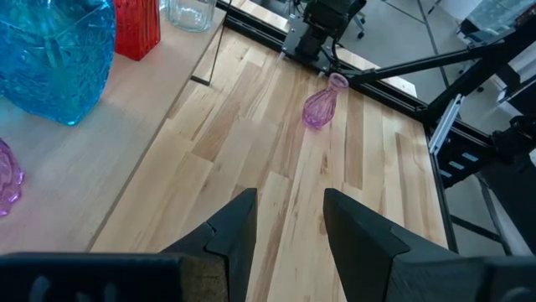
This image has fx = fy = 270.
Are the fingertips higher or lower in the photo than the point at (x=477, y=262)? higher
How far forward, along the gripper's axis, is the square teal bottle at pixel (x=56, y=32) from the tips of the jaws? 3.1 in
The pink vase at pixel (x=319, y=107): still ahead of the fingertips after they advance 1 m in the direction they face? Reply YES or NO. NO
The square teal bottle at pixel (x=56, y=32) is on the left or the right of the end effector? left
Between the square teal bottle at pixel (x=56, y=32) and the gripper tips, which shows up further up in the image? the square teal bottle at pixel (x=56, y=32)
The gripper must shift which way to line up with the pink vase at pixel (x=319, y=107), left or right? right
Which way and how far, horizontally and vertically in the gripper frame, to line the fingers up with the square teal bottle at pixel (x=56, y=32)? 5.4 in to the left, 2.7 in up
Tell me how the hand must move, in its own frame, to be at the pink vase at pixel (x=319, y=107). 3.3 in to the right, 1.6 in down, 16.5 in forward
